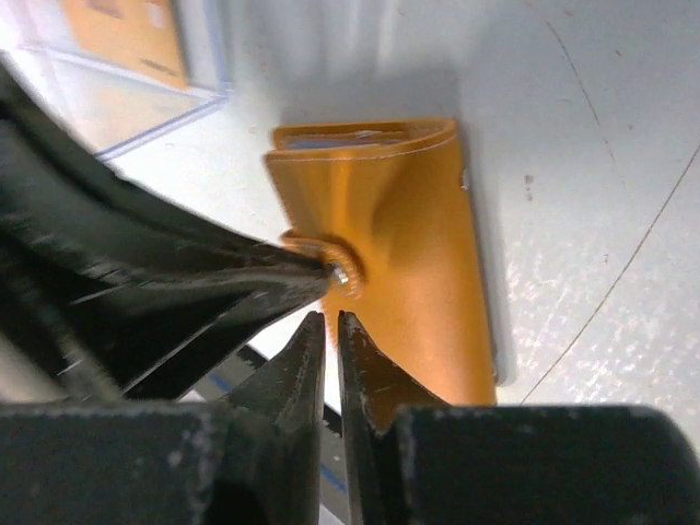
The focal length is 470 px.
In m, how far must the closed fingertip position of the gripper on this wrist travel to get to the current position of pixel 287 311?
0.029

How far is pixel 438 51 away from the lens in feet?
0.402

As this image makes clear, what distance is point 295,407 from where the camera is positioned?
0.245ft

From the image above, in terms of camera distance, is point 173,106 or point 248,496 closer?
point 248,496

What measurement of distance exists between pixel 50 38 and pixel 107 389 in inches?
8.73

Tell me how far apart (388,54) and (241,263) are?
0.240 ft

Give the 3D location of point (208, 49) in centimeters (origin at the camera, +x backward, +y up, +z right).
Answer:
(-17.3, 7.9, -5.3)

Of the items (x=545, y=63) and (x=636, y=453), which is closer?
(x=636, y=453)

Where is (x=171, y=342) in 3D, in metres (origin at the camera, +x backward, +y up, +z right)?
(-0.138, -0.024, -0.053)

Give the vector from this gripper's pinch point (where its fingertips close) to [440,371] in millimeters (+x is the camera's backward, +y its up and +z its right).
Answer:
(-18, -21, 38)

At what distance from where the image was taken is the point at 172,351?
0.137 m

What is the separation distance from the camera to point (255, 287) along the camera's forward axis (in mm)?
150

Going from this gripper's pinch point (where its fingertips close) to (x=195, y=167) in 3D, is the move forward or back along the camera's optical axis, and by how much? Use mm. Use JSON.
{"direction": "forward", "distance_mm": 78}

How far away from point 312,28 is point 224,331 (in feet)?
0.334

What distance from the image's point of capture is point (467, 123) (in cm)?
12.8

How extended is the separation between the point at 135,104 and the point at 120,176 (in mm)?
122

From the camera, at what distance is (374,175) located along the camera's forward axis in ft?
0.445

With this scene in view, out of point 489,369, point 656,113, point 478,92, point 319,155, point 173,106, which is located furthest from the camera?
point 173,106

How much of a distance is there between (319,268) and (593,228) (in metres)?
0.089

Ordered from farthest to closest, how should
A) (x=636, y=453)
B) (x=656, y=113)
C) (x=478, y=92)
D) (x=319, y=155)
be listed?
(x=319, y=155), (x=478, y=92), (x=656, y=113), (x=636, y=453)

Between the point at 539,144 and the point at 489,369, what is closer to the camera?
the point at 539,144

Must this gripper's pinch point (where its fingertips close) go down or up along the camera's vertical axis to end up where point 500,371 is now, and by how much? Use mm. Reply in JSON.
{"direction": "down", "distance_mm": 22}

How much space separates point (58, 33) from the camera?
236 mm

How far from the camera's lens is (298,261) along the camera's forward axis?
0.164 m

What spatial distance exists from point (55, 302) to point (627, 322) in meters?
0.142

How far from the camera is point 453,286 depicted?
0.147m

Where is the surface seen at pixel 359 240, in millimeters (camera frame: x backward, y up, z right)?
(-154, 7, 3)
